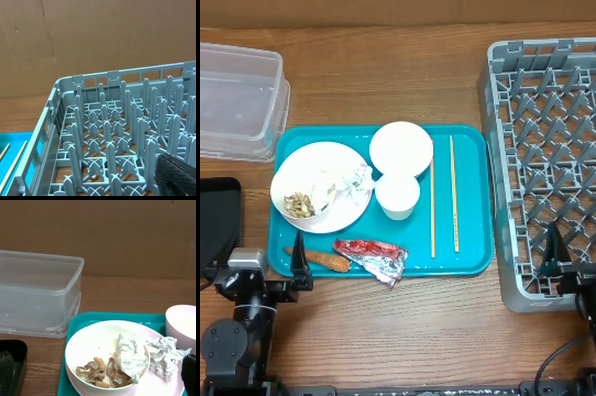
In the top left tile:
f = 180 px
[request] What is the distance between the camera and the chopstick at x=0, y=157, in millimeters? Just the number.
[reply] 348
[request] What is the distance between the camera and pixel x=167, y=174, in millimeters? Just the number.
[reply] 90
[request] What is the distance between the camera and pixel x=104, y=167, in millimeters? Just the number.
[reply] 302
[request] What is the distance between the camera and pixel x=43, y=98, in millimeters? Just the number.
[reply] 614
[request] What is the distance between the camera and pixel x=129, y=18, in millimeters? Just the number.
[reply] 538
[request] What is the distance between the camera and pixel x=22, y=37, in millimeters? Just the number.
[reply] 548
